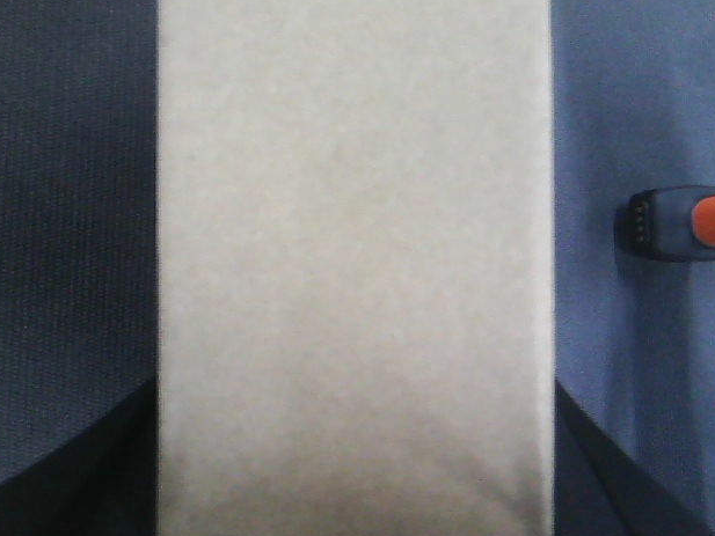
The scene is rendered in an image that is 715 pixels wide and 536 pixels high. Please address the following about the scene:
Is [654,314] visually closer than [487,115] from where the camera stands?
No

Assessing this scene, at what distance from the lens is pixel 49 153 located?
217 millimetres

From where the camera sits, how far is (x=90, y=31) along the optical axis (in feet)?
0.74

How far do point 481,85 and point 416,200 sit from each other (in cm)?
1.9

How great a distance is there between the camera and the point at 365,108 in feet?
0.26

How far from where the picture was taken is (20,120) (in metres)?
0.21

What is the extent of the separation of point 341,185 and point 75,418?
0.615 ft

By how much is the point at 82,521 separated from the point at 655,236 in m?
0.38

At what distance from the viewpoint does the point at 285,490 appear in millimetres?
78

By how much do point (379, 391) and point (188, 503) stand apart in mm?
31

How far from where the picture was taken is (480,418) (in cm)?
7.9

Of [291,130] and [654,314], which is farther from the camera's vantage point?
[654,314]

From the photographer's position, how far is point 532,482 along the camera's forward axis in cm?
7.8

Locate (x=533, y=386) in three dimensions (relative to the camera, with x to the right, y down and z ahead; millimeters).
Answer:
(24, 16, 79)

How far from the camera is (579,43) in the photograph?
1.210ft

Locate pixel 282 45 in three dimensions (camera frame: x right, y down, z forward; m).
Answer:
(-0.011, -0.033, 0.082)

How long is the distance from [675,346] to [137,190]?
367 millimetres

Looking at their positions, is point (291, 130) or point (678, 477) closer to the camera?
point (291, 130)

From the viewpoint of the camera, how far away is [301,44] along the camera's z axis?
81mm

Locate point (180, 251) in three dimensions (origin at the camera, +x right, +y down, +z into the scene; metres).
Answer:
(-0.026, -0.002, 0.082)
